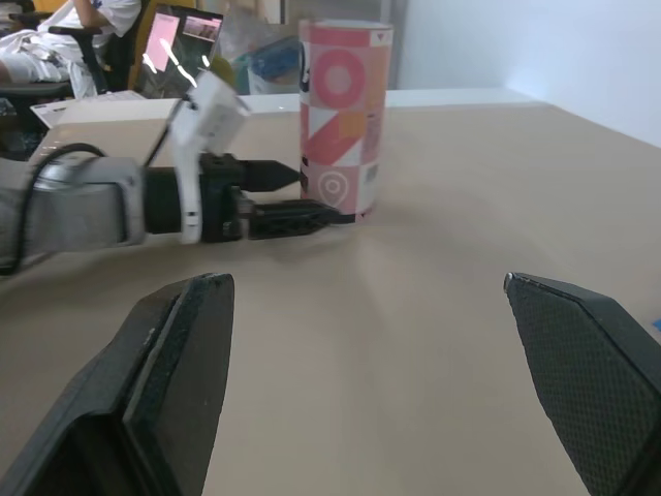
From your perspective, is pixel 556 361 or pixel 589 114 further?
pixel 589 114

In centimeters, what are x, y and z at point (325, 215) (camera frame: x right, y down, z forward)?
(-0.6, -2.6, 31.8)

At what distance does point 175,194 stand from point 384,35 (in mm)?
179

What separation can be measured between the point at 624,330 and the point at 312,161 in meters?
0.270

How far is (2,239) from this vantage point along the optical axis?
239 millimetres

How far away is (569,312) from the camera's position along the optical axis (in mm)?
75

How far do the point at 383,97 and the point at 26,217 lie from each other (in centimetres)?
24.6

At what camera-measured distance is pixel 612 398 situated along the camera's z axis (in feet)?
0.211

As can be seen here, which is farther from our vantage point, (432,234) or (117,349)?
(432,234)

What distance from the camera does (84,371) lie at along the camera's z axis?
0.199 feet

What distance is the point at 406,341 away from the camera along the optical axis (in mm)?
230

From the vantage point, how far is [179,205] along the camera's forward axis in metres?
0.274

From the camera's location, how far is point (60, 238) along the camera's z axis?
0.833ft

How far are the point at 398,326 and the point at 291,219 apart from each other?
11.4 cm

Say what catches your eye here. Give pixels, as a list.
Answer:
- seated person (62, 42)

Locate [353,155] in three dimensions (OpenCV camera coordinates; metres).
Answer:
(0.015, -0.071, 0.306)

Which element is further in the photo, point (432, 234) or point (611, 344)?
point (432, 234)

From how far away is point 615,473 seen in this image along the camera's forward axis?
0.064 meters
